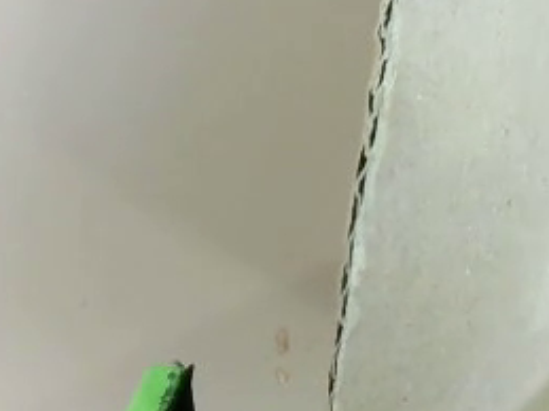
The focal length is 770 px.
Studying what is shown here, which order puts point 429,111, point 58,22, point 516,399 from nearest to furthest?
point 429,111
point 516,399
point 58,22

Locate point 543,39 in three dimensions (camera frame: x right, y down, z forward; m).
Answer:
(0.044, -0.027, 0.118)

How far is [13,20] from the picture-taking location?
0.806 feet

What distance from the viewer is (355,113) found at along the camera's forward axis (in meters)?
0.264

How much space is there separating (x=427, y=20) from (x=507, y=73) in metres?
0.021

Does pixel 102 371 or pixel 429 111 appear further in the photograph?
pixel 102 371

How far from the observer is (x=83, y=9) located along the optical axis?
0.812ft

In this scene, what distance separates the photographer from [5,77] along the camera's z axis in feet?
0.818

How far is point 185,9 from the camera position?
25.1 cm

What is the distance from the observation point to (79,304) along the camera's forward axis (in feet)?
0.885

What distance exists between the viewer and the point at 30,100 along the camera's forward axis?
0.252 m

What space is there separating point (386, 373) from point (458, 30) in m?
0.052

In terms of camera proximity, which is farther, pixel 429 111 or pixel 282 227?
pixel 282 227

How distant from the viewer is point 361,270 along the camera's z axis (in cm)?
10.5

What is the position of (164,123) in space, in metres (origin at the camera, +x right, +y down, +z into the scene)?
(-0.038, -0.028, 0.259)

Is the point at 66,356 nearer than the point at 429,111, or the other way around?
the point at 429,111

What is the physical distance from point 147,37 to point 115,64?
14 mm

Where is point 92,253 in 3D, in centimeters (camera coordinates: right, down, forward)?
(-6.5, 1.7, 26.6)

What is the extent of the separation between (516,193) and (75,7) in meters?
0.176

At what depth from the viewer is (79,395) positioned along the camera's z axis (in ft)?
0.909

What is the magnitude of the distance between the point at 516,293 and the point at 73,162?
0.173 metres

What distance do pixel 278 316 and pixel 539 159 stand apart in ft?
0.548

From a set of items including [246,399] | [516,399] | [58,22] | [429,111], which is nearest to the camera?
[429,111]
